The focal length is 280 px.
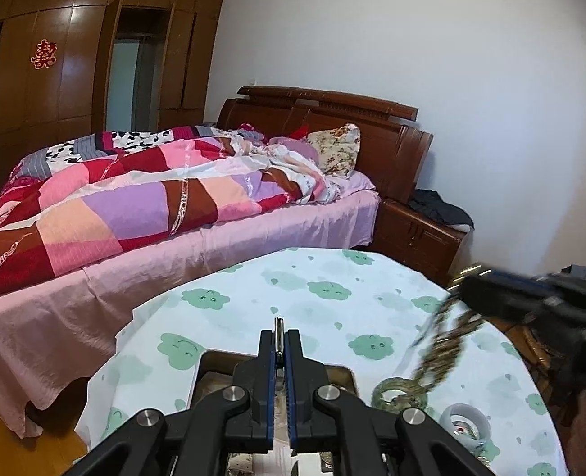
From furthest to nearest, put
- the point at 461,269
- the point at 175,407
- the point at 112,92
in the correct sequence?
the point at 112,92 > the point at 461,269 > the point at 175,407

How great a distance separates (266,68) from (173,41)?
3.891 feet

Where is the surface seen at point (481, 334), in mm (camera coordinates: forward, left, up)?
(371, -324, -153)

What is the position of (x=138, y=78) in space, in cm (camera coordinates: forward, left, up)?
(279.3, 196.2, 217.9)

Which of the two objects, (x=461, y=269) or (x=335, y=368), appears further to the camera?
(x=461, y=269)

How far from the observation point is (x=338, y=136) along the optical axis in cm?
166.6

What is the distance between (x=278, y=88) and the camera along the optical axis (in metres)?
2.183

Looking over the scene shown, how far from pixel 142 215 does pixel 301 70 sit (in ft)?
6.743

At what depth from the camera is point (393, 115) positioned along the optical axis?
62.48 inches

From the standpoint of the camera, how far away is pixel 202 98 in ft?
9.954

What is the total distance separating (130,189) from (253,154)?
2.835 feet

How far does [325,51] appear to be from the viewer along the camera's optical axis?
190.6cm

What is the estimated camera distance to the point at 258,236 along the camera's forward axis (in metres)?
0.945

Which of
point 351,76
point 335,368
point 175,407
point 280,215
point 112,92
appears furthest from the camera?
point 112,92

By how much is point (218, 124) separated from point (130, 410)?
279.2cm

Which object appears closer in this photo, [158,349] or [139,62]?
[158,349]

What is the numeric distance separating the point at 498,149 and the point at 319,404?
1864 millimetres

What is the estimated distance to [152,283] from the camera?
66.4 cm

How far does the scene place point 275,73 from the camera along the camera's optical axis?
2294mm

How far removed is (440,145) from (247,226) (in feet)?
4.553

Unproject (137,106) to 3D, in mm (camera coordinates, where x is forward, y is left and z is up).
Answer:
(2926, 1987, 1796)

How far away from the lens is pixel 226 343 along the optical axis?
29.1cm

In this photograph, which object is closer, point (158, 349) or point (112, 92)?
point (158, 349)
